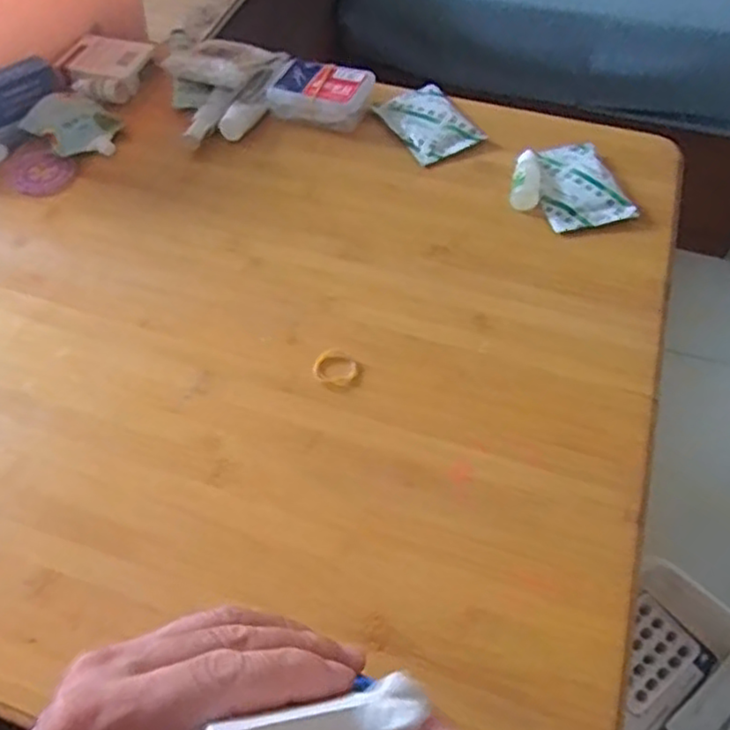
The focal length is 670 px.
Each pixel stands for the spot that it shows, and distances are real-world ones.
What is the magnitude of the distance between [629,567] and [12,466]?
375mm

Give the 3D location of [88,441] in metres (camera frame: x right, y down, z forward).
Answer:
(-0.176, 0.049, 0.426)

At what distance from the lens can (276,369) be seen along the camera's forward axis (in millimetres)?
454

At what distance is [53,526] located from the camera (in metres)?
0.392

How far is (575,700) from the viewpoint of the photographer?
0.332 meters

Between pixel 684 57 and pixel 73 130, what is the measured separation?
33.93 inches

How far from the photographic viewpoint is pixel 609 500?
1.302ft

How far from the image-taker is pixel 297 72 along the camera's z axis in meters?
0.622

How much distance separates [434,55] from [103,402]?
0.876 meters

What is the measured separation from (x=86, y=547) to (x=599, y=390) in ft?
1.088

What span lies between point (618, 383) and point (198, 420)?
27.6cm

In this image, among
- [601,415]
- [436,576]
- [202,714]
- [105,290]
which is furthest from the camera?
[105,290]

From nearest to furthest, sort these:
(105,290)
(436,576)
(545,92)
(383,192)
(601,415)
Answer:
(436,576) < (601,415) < (105,290) < (383,192) < (545,92)

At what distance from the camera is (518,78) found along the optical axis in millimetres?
1067

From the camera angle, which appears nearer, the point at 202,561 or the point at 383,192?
the point at 202,561

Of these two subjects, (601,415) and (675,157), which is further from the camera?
(675,157)

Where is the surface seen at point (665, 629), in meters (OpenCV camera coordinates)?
(0.242, 0.214, 0.539)

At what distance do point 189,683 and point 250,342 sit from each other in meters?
0.267

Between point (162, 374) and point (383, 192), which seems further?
point (383, 192)

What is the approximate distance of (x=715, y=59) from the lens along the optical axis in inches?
38.52

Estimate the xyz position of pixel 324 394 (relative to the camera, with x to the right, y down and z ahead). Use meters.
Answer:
(-0.027, 0.020, 0.444)

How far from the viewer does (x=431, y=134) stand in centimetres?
60.0

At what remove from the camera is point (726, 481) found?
1.055 metres
